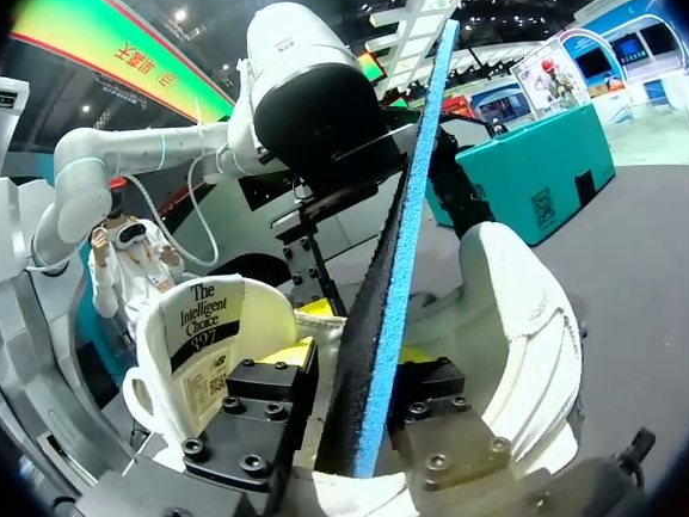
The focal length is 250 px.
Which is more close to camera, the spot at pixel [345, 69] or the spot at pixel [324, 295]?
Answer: Pretty sure it's the spot at pixel [345, 69].
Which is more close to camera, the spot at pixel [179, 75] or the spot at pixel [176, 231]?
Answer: Pretty sure it's the spot at pixel [176, 231].
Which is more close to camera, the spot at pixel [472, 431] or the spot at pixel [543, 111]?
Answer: Pretty sure it's the spot at pixel [472, 431].
